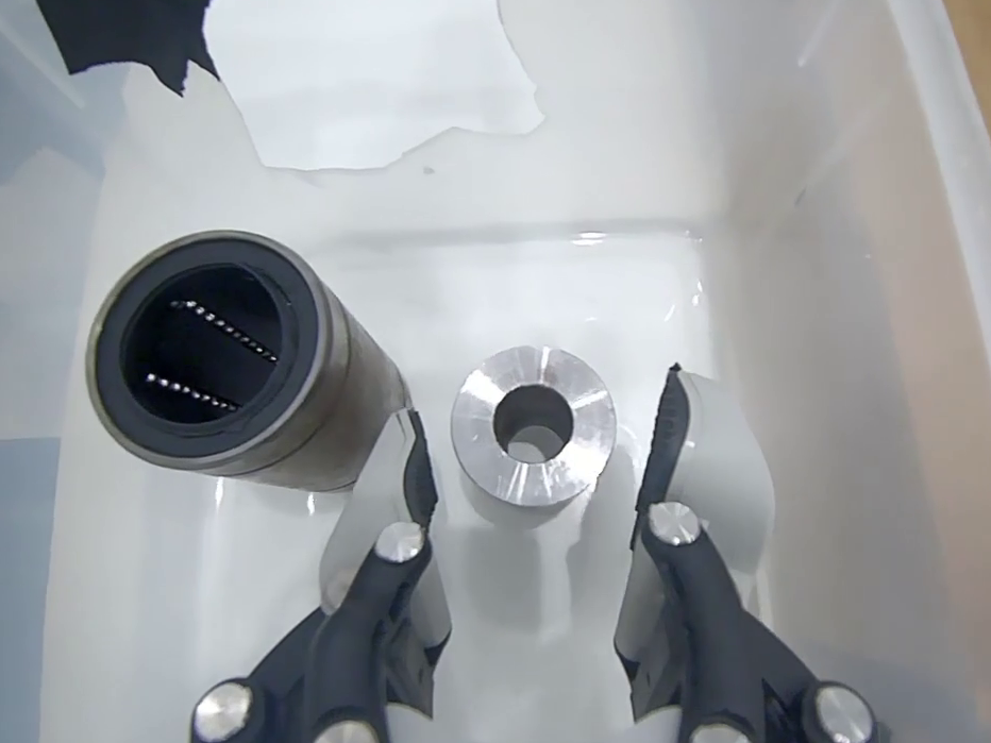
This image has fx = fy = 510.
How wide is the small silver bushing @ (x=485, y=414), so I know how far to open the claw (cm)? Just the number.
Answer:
3.8
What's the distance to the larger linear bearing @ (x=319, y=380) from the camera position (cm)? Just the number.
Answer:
10.1
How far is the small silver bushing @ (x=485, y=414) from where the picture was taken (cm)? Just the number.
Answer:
11.9
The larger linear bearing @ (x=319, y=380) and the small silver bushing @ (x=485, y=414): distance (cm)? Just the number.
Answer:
3.6
